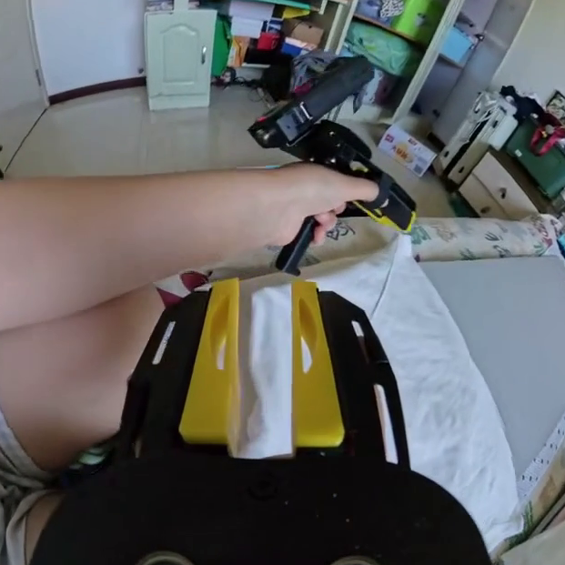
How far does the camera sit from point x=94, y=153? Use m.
Approximately 1.317m.
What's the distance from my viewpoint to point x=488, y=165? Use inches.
It's 55.6in away.
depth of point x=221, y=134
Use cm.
I'd estimate 160.2cm.
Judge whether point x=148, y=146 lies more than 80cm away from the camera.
yes
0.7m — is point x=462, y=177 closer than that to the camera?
no
